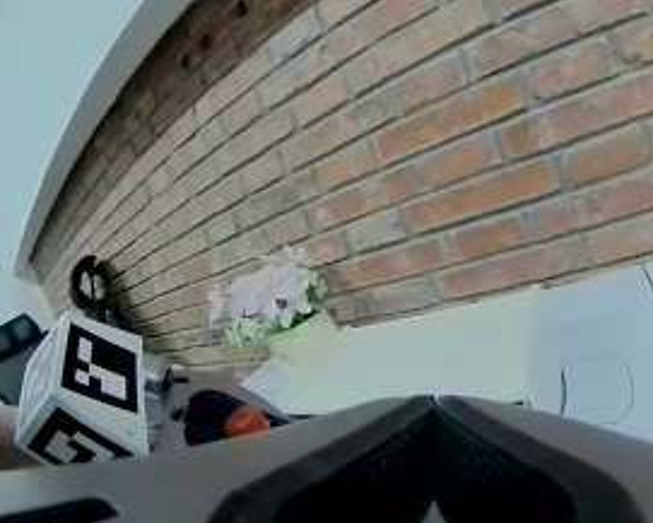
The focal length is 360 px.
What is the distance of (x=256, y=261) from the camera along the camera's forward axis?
795mm

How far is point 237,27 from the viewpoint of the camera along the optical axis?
0.612 metres

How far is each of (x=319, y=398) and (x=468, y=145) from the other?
1.200ft

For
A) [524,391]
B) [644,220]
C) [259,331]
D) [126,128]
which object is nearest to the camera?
[524,391]

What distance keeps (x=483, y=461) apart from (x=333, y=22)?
0.594 meters

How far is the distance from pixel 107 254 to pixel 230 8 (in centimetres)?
100.7

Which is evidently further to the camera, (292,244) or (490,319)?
(292,244)

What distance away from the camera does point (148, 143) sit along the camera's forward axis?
89.6 centimetres

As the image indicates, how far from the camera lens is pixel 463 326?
1.055 ft

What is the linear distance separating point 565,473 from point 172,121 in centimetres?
92.7

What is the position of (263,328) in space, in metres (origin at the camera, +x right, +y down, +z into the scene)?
(-0.095, 0.101, 0.562)

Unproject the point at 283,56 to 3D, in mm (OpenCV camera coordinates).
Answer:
(-88, -342, 576)

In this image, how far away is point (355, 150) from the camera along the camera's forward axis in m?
0.559

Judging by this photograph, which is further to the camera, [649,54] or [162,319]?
[162,319]

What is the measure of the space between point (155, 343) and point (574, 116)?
4.599ft

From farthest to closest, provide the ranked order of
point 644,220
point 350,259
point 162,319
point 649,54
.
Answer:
point 162,319 > point 350,259 > point 644,220 > point 649,54

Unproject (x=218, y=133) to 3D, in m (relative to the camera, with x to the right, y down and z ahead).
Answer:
(-0.228, -0.253, 0.731)

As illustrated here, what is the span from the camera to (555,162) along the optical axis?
390 mm

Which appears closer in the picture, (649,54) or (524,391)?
(524,391)

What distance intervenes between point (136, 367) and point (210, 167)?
0.608 m

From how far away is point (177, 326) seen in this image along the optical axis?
114.3cm

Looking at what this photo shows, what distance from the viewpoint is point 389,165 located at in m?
0.534

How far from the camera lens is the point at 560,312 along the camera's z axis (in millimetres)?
388
